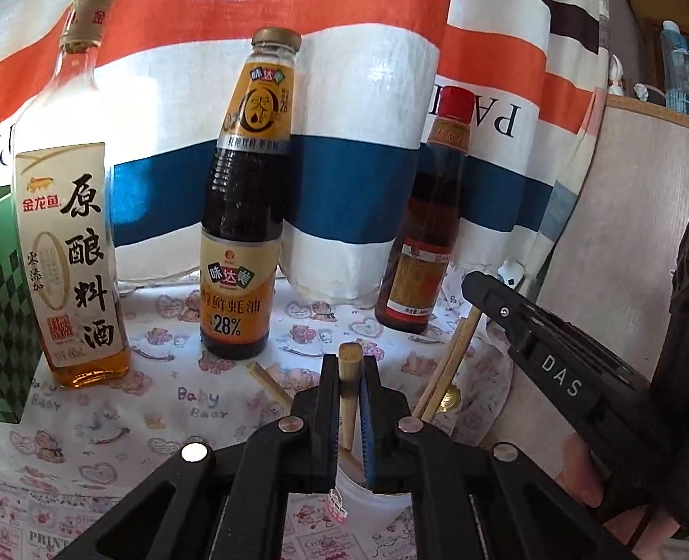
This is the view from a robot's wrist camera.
camera depth of the dark sauce bottle at pixel x=245, y=209 - 18.7cm
camera depth of the striped curtain at pixel x=357, y=37 - 14.2cm
camera depth of pixel x=232, y=231 - 18.8cm
camera depth of pixel x=530, y=291 - 35.2cm
camera depth of the gold spoon at pixel x=449, y=395 - 24.5cm
camera depth of the red-capped bottle at pixel x=430, y=228 - 28.3cm
